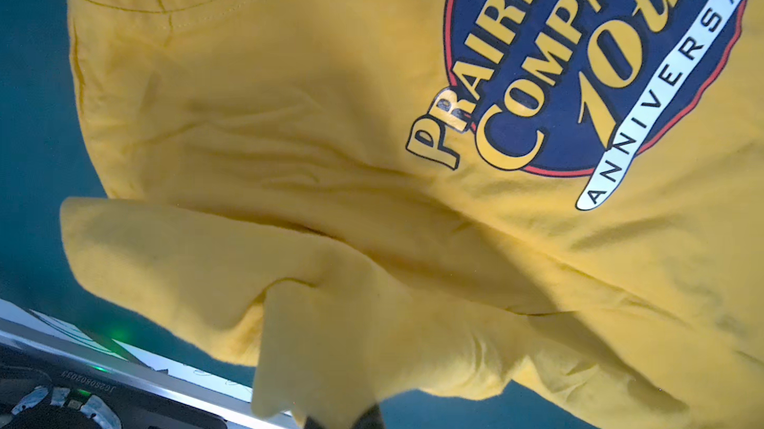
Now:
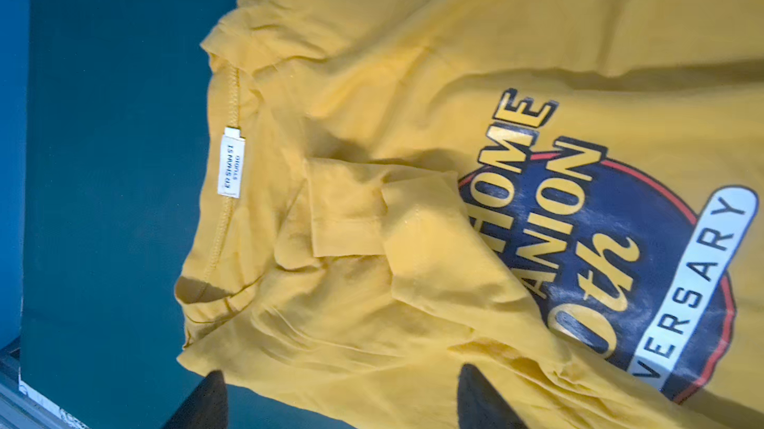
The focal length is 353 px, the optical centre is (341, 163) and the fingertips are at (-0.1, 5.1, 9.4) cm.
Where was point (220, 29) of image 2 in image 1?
out of view
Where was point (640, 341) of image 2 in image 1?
[658, 67]
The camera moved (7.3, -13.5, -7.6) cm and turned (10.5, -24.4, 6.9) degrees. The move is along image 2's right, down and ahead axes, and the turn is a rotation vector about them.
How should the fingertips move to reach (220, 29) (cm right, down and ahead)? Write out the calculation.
Same point in image 1: out of view, so can't triangulate
Estimated depth ≈ 22.0 cm
Right of the camera ≈ -7.5 cm
Down from the camera ≈ -7.8 cm
Offset = (right, down, depth) − fingertips = (-7.5, -7.8, 22.0) − (-0.1, 5.1, 9.4) = (-7.4, -12.9, 12.6) cm
If I closed now, would that point be between the fingertips? no
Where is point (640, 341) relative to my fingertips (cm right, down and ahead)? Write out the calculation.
Same point in image 1: (658, 67)
Lens distortion: small
Without the rotation = (658, 67) rotated by (-10.5, 24.4, -6.9) degrees = (1064, 12)
Disparity in x = 1064 − 640 = 424 px
Pixels from centre = 1064 − 341 = 723 px
Depth = (focal length × move right − pixels from centre × move ahead) / disparity = (353 × 7.3 − 723 × (-7.6)) / 424 = (2576.9 − (-5494.8)) / 424 = 8071.7 / 424 = 19.0 cm
Right of the camera ≈ 16.2 cm
Down from the camera ≈ 9.0 cm
Offset = (right, down, depth) − fingertips = (16.2, 9.0, 19.0) − (-0.1, 5.1, 9.4) = (16.3, 3.9, 9.6) cm
If I closed now, would that point be between the fingertips? no
